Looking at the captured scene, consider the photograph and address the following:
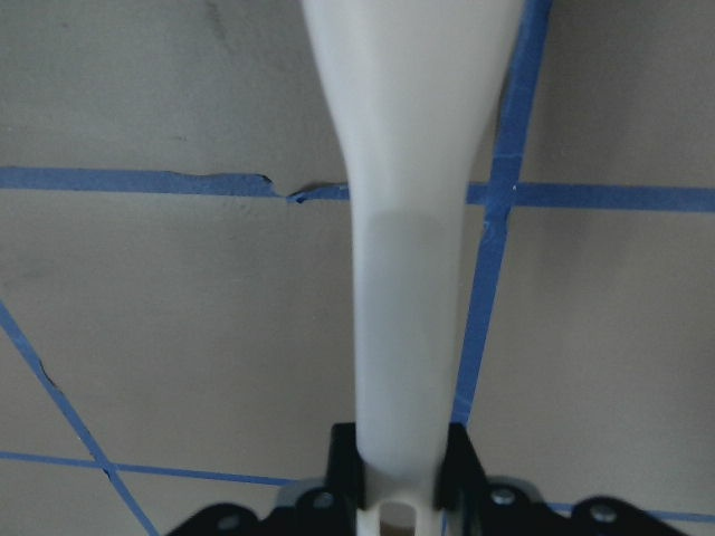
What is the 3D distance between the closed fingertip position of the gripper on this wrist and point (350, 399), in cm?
12.3

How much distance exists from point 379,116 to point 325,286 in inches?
5.62

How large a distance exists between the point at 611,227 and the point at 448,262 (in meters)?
0.114

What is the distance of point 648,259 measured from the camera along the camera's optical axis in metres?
0.197

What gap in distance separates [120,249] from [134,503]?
0.280m

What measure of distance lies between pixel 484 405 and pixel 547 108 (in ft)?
0.541

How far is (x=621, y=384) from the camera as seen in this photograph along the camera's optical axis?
0.812ft

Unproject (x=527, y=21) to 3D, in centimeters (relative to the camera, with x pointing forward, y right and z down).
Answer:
(14.4, 4.6, -6.8)

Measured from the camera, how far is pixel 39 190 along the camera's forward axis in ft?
0.676

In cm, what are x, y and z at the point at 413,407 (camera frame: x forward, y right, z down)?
(11.8, 1.1, 3.3)

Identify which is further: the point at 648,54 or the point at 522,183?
the point at 522,183

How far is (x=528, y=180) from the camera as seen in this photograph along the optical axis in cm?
17.9

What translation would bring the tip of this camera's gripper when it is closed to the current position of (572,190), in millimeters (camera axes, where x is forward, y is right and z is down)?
(21, 62, -86)

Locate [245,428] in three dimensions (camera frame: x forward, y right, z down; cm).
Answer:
(31.3, -7.2, 9.9)

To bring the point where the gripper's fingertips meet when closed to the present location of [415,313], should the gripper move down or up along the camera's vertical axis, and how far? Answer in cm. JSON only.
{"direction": "up", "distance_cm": 5.0}

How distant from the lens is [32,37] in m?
0.164

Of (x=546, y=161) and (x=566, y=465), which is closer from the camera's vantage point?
(x=546, y=161)

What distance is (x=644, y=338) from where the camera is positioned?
0.225 meters

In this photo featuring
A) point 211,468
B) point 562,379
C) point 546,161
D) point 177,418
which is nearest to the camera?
point 546,161

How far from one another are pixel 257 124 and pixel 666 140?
0.134m

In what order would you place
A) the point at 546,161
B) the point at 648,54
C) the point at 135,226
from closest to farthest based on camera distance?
the point at 648,54
the point at 546,161
the point at 135,226

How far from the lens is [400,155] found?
9.1 centimetres

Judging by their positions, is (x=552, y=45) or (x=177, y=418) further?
(x=177, y=418)

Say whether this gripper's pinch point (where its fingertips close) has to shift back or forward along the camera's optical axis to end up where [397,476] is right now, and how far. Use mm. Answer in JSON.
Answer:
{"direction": "back", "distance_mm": 31}

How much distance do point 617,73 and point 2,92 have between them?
202mm

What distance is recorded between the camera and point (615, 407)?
0.852ft

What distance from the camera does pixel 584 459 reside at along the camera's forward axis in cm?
29.5
